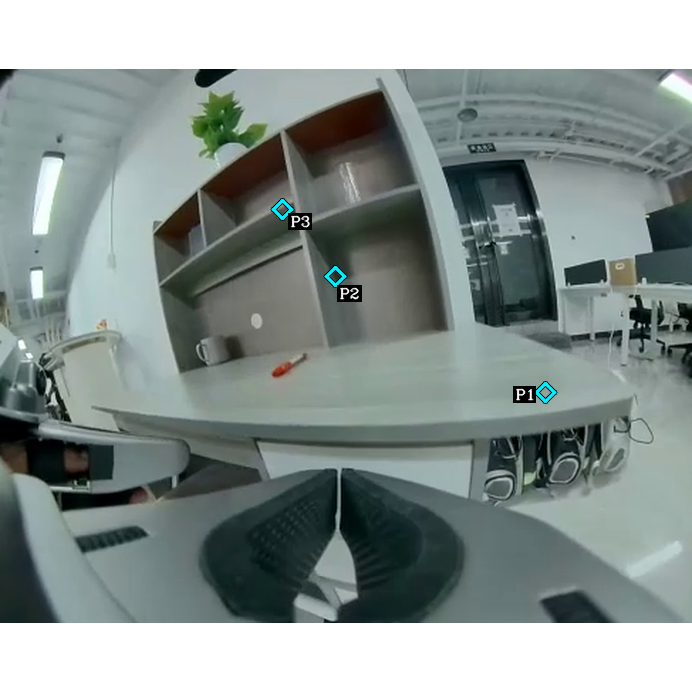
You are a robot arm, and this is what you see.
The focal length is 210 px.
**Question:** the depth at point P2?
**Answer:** The depth of point P2 is 54.8 cm.

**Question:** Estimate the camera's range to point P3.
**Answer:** The camera's distance to point P3 comes out to 43.9 cm.

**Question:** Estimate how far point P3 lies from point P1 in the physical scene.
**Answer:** The vector from point P1 to point P3 has a length of 54.3 cm.

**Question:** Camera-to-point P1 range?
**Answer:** Point P1 lies at roughly 9.4 cm from the camera.

